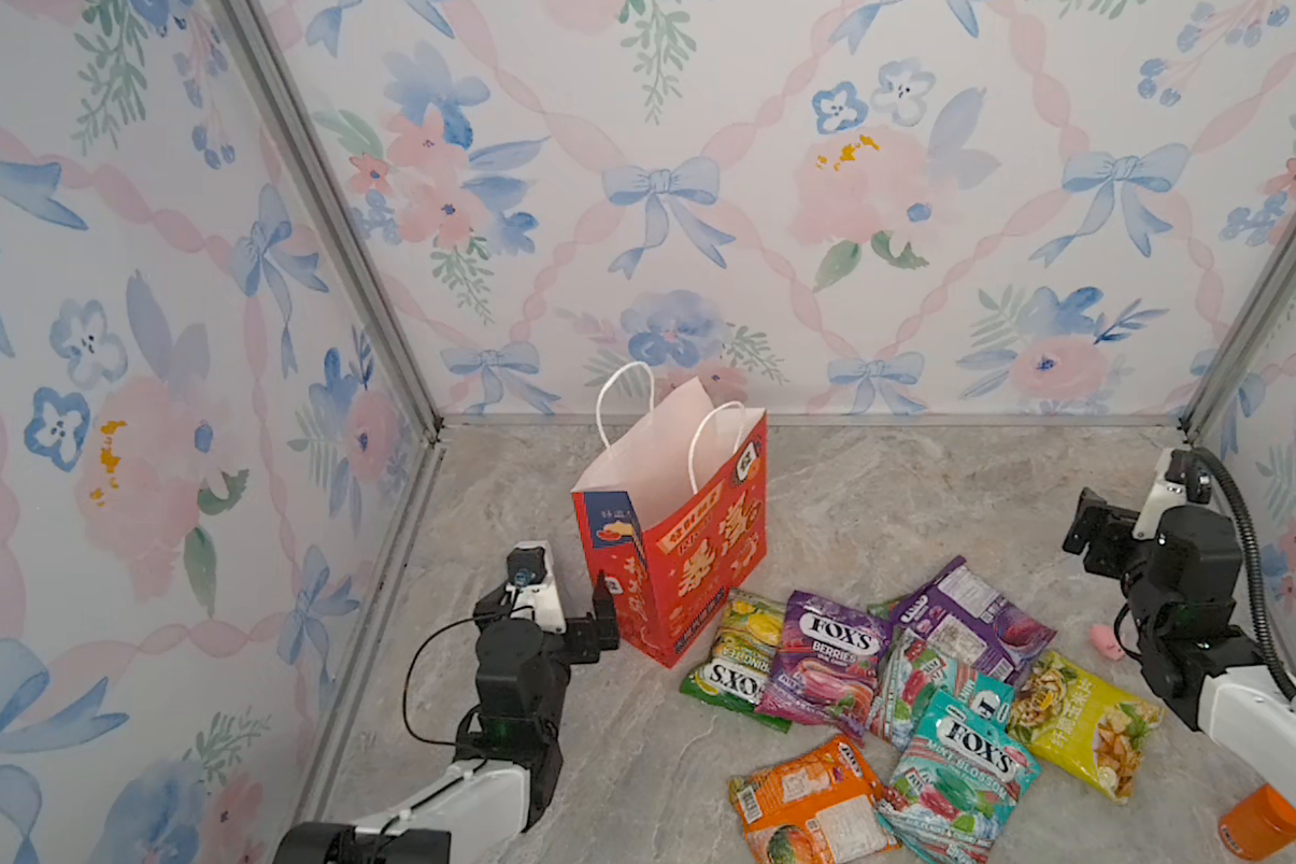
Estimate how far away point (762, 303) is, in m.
1.12
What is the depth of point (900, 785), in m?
0.84
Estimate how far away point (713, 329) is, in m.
1.15
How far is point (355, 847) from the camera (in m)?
0.48
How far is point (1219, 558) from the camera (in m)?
0.63
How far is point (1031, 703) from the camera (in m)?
0.93
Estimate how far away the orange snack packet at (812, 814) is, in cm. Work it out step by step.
Physical size ≈ 15.9 cm
Edges: (743, 842), (882, 786)
Apparent size = sqrt((882 - 743)^2 + (842 - 786)^2) = 150 px
Focal length ≈ 800 px
Distance from the camera = focal length * physical size / apparent size = 800 * 15.9 / 150 = 84.8 cm
